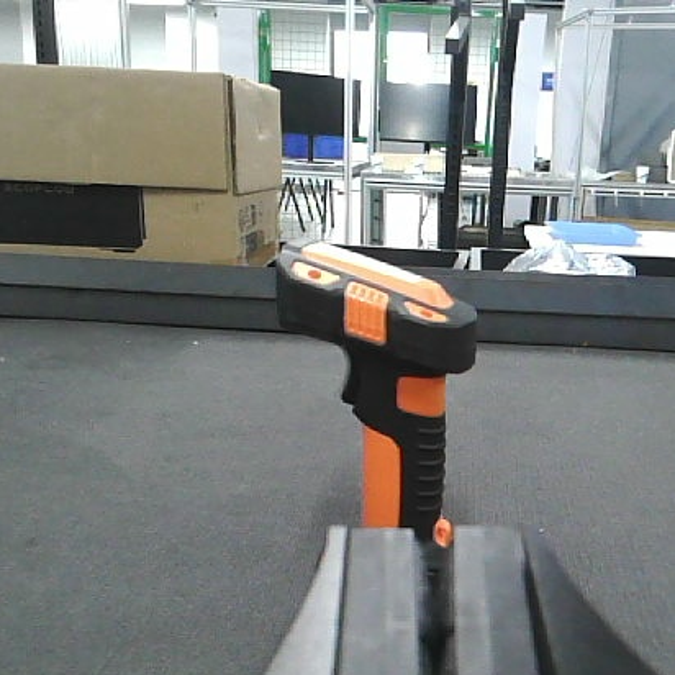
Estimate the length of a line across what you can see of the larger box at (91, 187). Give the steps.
True size: about 21.8 cm
Edges: (88, 254), (97, 69)
Size in pixels = sqrt((97 - 88)^2 + (254 - 69)^2) = 185 px
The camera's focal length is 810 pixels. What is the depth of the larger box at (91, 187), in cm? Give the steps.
Depth = focal length * true size / size in pixels = 810 * 21.8 / 185 = 95.4 cm
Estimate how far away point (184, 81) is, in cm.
93.4
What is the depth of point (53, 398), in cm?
72.9
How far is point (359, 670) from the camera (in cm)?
8.7
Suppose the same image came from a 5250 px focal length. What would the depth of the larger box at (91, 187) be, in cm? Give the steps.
Depth = focal length * true size / size in pixels = 5250 * 21.8 / 185 = 618.6 cm
